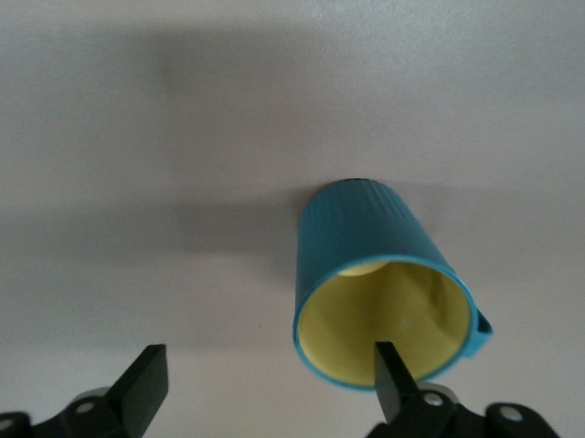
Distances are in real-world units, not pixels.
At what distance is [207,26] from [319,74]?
6.5 centimetres

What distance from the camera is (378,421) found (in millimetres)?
334

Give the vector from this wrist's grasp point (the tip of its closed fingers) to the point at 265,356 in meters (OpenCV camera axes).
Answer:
(-0.014, 0.055, 0.132)

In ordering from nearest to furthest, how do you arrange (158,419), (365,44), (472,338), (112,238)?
(472,338) < (365,44) < (112,238) < (158,419)

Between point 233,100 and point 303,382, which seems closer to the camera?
point 233,100

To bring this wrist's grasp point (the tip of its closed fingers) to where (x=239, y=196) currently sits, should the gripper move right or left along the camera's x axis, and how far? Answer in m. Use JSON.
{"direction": "left", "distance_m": 0.025}

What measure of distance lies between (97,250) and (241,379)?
0.162 meters

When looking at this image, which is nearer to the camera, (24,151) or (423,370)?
(423,370)

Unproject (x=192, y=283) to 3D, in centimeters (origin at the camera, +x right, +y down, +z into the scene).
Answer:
(-7.6, 4.7, 26.2)

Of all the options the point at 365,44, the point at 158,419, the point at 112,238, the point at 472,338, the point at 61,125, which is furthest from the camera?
the point at 158,419

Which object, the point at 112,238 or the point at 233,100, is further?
the point at 112,238

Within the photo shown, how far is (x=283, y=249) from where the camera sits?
248 millimetres

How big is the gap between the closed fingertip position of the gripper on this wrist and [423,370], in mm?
74

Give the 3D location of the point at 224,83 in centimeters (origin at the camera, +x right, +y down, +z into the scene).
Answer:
(-4.0, -7.7, 19.8)

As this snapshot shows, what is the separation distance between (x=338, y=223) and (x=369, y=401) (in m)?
0.225

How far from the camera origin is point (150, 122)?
20.9 centimetres

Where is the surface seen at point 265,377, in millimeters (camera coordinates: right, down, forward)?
(-26, 137, 308)

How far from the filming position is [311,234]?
0.187m

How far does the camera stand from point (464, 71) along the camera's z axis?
194mm

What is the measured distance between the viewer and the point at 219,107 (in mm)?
204

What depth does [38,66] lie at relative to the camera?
0.640 ft

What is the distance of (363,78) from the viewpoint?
0.197 meters

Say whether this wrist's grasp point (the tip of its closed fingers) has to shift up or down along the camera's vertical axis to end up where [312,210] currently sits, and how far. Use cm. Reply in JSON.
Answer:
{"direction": "up", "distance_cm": 6.6}

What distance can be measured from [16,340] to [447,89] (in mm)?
374

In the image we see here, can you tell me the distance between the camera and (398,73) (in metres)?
0.195

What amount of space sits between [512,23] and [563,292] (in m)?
0.197

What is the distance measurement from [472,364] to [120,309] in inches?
11.54
